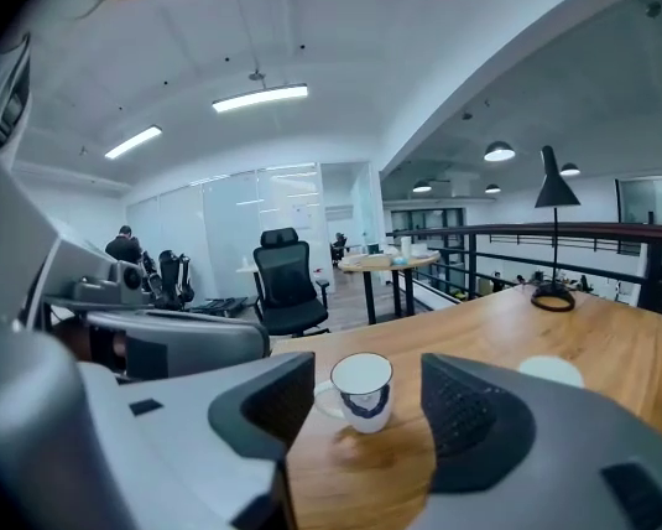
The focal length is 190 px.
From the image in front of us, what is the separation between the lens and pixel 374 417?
0.606 feet

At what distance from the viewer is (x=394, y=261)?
1.342m

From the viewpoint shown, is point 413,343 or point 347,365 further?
point 413,343

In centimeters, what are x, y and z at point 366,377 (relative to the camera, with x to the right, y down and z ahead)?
(3.9, 13.5, 20.2)

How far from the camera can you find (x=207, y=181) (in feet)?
10.224

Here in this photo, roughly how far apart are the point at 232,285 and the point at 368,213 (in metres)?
2.938

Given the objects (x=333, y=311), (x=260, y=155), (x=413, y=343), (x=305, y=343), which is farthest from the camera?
(x=260, y=155)

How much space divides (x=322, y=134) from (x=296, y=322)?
10.599 ft

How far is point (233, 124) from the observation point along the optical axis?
2859 mm

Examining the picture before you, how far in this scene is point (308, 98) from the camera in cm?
262.4

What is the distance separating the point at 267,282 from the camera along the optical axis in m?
1.728

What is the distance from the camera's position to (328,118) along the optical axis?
115.90 inches

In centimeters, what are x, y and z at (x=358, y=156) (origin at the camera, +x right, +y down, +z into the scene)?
(44.3, -197.3, 308.6)

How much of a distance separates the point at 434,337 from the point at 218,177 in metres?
3.988

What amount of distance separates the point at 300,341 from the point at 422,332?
316mm

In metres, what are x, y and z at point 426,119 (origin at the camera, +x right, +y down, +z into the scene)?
(0.923, -1.521, 1.468)

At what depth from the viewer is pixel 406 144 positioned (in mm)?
2049

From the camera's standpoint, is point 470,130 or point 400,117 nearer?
point 400,117

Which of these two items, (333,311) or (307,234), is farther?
(307,234)

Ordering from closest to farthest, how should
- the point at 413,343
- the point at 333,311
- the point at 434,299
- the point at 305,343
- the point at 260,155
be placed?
the point at 413,343
the point at 305,343
the point at 434,299
the point at 333,311
the point at 260,155

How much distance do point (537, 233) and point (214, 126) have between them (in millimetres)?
4712

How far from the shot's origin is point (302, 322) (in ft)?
4.471

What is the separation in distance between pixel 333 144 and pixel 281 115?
3.606 feet
